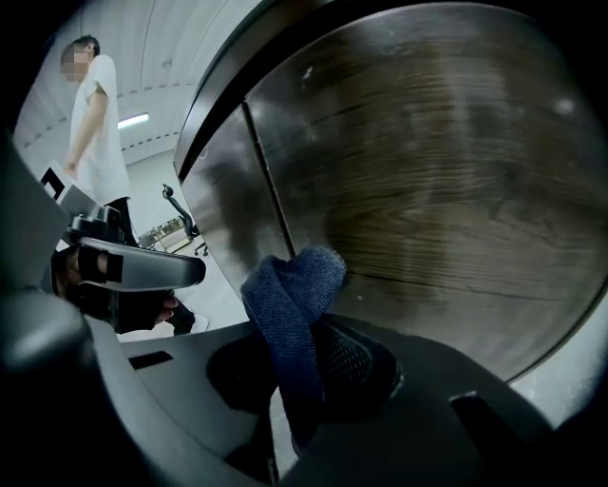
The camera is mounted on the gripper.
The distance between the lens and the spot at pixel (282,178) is 13cm.
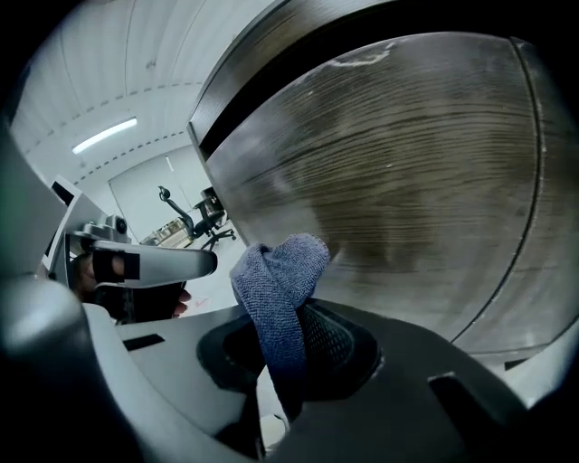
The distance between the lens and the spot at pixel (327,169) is 11cm.
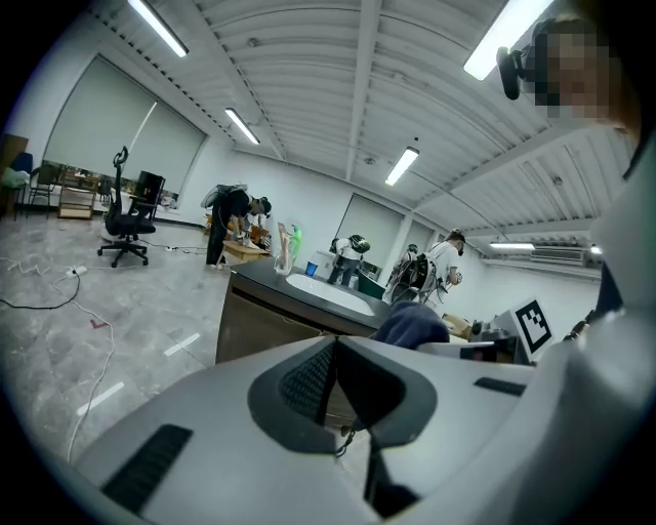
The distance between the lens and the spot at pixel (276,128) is 262cm.
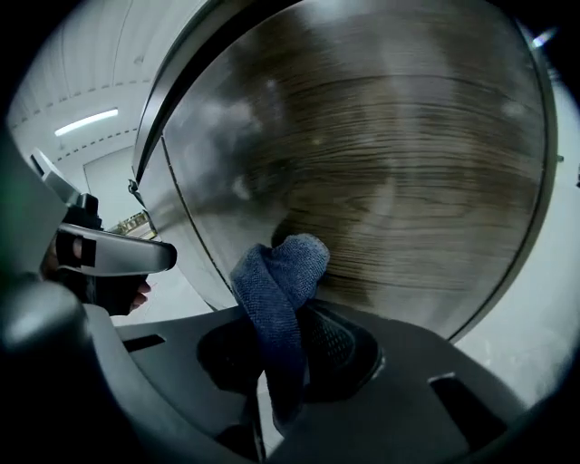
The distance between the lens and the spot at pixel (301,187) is 9cm.
